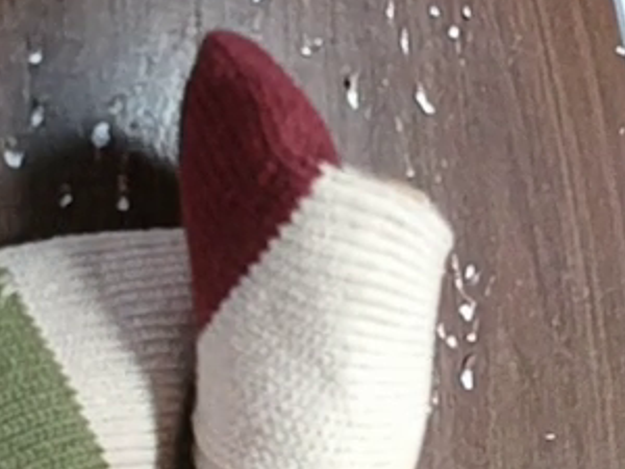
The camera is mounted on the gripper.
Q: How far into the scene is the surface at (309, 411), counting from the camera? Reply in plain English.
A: 3.1 inches.
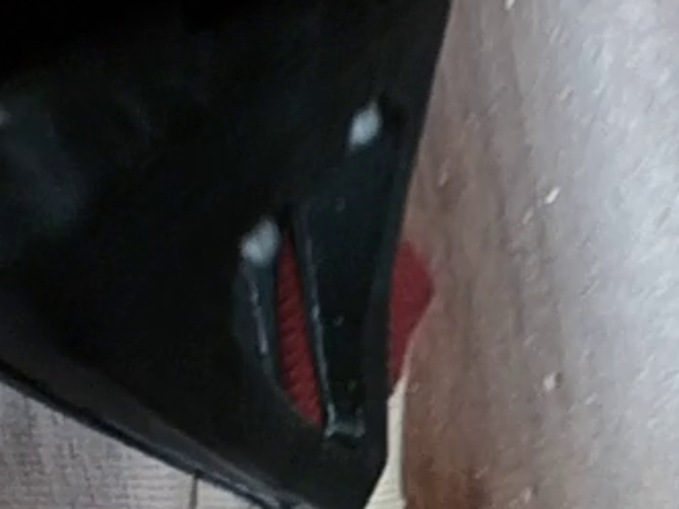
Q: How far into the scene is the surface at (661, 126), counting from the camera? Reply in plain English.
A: 5.0 inches.
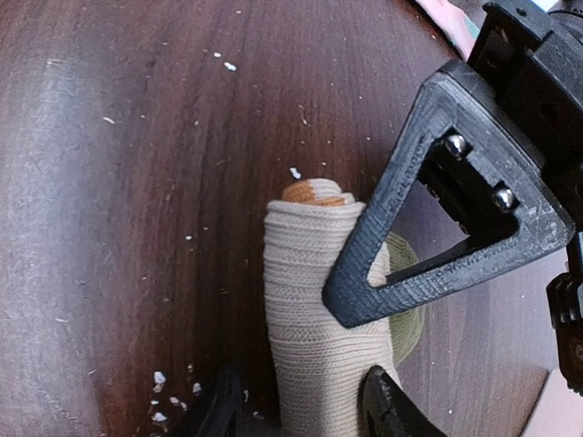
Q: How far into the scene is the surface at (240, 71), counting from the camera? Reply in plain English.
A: 4.4 inches.
